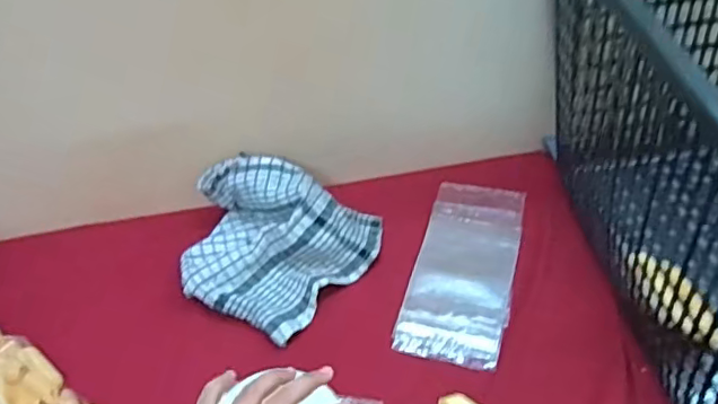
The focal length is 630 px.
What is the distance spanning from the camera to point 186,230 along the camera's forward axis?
2.448ft

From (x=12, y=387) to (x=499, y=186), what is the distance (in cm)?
54.1

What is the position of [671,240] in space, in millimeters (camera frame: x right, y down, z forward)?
(275, 34, 555)

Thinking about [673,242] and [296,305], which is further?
[296,305]

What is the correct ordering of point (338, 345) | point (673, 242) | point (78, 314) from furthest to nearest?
point (78, 314)
point (338, 345)
point (673, 242)

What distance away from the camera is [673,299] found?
55.0 cm

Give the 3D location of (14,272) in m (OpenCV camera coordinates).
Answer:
(-0.383, 0.078, 0.700)

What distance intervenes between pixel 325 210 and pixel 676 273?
13.15 inches

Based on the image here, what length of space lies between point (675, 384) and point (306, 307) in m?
0.340

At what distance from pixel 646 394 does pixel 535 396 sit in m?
0.091

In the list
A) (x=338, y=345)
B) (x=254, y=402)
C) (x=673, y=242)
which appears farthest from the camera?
(x=338, y=345)

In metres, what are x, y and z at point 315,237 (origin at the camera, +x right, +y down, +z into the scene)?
(-0.045, 0.037, 0.651)

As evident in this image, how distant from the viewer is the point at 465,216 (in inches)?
27.96

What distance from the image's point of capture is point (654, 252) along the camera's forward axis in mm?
566

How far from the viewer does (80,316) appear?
0.723 m

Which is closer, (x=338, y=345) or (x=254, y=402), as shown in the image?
(x=254, y=402)

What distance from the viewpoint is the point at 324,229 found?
65.4 centimetres

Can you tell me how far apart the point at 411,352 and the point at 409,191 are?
21.6 centimetres

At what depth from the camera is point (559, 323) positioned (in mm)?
593

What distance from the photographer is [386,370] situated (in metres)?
0.593

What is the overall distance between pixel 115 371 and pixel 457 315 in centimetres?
40.5

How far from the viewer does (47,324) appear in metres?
0.710

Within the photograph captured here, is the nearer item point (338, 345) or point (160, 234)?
point (338, 345)
